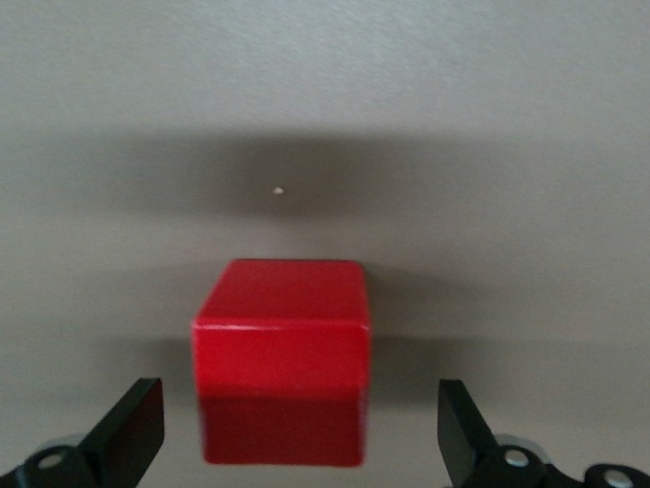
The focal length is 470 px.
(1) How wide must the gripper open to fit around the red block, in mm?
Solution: 48 mm
